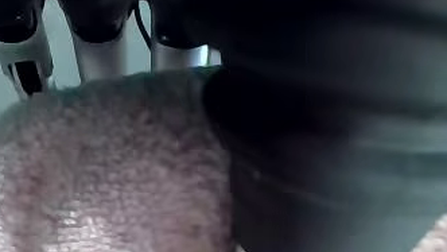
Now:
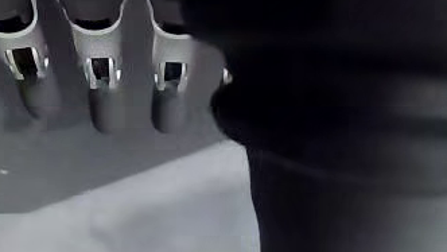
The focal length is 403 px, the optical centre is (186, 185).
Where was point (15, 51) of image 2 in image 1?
on the gripper
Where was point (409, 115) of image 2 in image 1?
on the gripper
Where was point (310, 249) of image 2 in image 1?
on the gripper
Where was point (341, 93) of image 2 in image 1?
on the gripper
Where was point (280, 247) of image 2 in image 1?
on the gripper
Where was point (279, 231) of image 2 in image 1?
on the gripper
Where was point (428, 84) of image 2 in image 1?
on the gripper
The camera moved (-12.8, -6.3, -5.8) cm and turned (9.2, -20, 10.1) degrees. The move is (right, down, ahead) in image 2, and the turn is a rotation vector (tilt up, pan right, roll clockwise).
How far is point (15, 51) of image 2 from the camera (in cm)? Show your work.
Match in image 1: it moves with the camera, so can't triangulate
Estimated depth ≈ 12.2 cm
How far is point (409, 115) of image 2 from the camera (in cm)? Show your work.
Match in image 1: it moves with the camera, so can't triangulate
Estimated depth ≈ 5.4 cm
